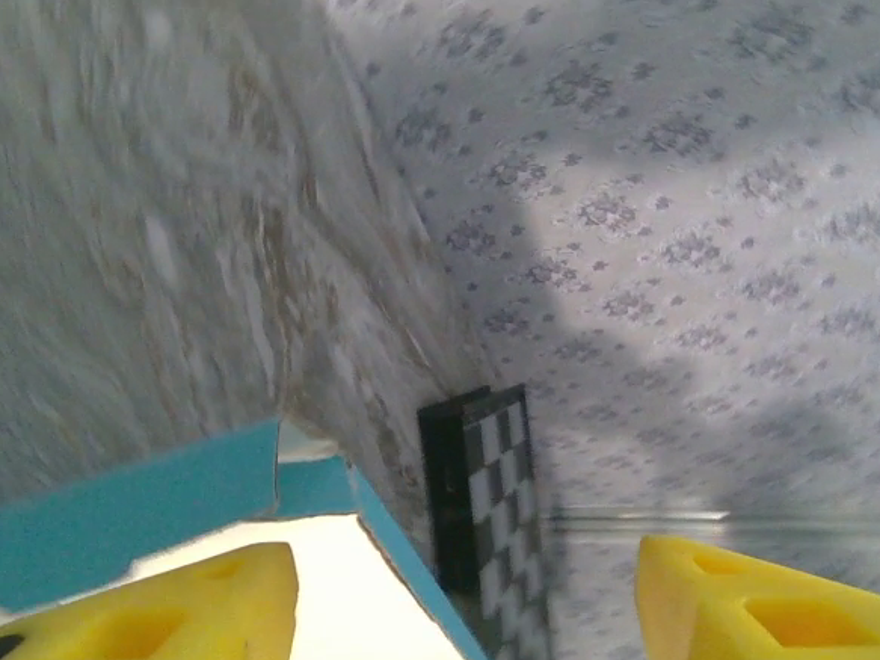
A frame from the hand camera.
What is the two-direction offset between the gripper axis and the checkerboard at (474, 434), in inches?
right by 0.5 and down by 8.3
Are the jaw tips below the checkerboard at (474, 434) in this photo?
yes
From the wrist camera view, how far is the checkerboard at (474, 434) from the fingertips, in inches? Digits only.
16.3
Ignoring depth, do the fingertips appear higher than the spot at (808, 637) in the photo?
yes
